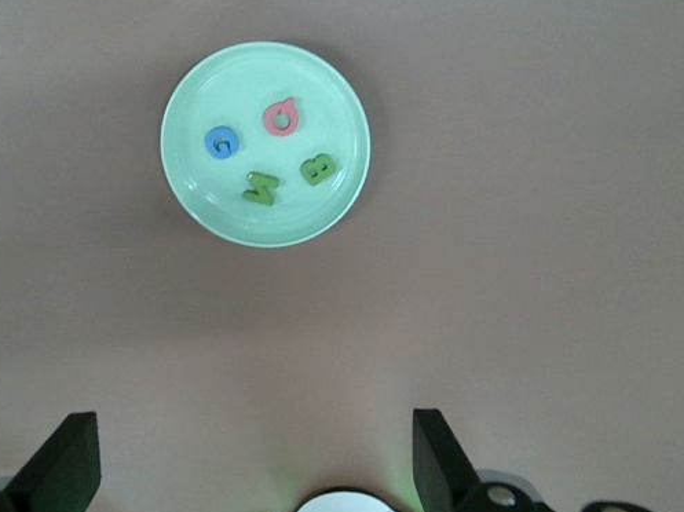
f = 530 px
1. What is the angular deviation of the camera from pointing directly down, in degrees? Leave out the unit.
26
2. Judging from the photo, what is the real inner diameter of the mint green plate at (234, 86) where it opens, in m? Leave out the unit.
0.188
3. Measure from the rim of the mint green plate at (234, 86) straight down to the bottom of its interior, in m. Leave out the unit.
0.022
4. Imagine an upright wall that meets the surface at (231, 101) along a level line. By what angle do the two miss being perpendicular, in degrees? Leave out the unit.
1
